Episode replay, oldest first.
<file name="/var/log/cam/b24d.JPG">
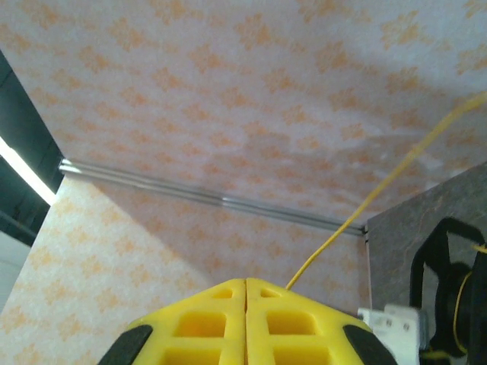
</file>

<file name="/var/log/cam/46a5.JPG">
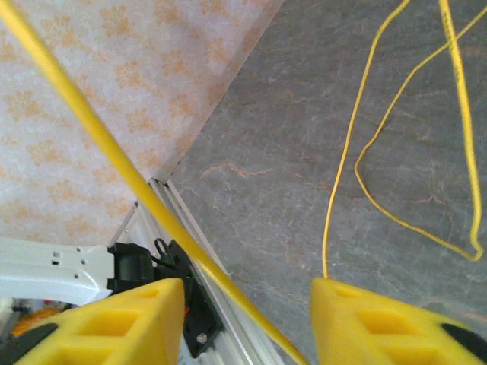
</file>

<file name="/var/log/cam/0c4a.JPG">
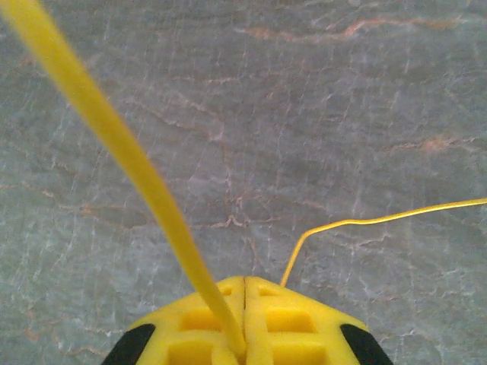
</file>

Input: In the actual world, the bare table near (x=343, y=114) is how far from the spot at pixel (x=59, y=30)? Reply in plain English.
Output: The bare table near (x=343, y=114) and the spot at pixel (x=59, y=30) are 29.6 cm apart.
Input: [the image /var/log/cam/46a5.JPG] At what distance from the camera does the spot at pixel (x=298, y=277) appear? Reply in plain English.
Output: From the lens, the spot at pixel (x=298, y=277) is about 35.9 cm away.
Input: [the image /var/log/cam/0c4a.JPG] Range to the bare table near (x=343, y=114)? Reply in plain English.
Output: The z-distance from the camera to the bare table near (x=343, y=114) is 22.4 cm.
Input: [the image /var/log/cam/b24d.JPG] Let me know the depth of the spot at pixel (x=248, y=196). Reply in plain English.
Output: From the lens, the spot at pixel (x=248, y=196) is about 91.2 cm away.
